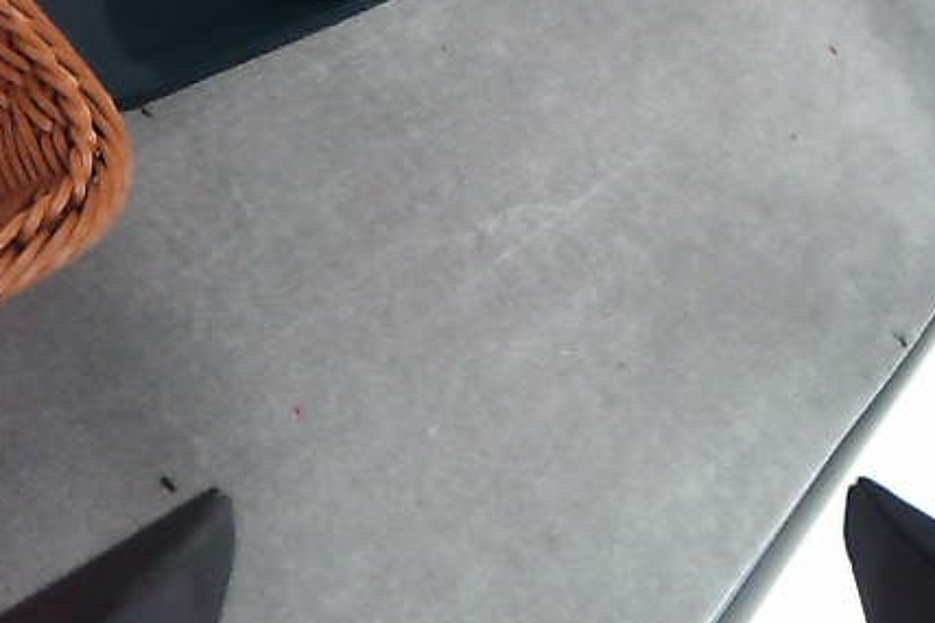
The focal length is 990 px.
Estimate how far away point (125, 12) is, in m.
0.331
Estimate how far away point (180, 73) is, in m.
0.331
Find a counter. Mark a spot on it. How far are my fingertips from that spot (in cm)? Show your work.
Where the fingertips would meet: at (550, 510), depth ~ 12.3 cm
Counter: at (590, 291), depth ~ 38.1 cm
Ahead = object depth - fingertip depth = 38.1 - 12.3 = 25.8 cm
Right of the fingertips ~ 1.7 cm
Down from the fingertips ~ -2.2 cm
Distance = sqrt(ahead**2 + right**2 + down**2) = sqrt(25.8**2 + 1.7**2 + (-2.2)**2) = 25.9 cm
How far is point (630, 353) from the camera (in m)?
0.379
